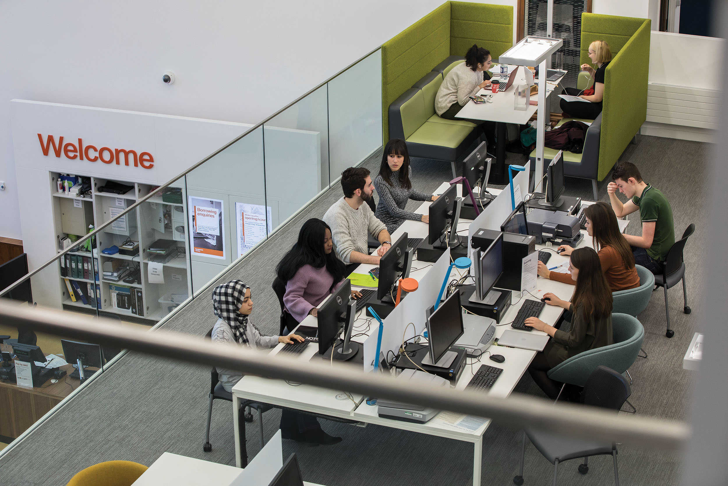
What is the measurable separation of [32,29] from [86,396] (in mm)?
8970

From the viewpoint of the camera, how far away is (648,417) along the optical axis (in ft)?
1.15

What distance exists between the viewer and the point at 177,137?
10.8 m

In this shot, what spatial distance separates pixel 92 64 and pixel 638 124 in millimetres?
8202

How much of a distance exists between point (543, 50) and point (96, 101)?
8.20 m

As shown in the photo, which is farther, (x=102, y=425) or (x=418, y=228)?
(x=418, y=228)

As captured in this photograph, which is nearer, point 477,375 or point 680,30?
point 477,375

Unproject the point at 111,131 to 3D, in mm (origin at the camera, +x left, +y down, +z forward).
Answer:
(3754, -1653, 11062)

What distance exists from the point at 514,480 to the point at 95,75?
32.8ft

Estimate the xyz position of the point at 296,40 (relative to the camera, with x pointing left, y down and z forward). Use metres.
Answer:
(0.92, -2.78, 10.19)

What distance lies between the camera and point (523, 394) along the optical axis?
4.41 m

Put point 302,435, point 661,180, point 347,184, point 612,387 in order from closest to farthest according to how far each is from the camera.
point 612,387 < point 302,435 < point 347,184 < point 661,180

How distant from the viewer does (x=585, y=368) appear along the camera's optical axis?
12.5 ft

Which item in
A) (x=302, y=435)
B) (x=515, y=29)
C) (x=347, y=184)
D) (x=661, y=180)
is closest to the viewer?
(x=302, y=435)

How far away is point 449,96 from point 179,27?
508cm

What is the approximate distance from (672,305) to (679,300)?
0.31 feet

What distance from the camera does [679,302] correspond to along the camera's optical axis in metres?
5.32

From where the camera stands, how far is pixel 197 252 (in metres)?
5.66

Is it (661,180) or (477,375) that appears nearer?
(477,375)

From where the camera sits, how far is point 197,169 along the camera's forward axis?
18.9 feet

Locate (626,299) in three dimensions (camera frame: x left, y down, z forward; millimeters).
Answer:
(-1535, 332, 4344)

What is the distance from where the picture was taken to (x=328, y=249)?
14.6 feet

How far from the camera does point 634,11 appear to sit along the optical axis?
26.4ft
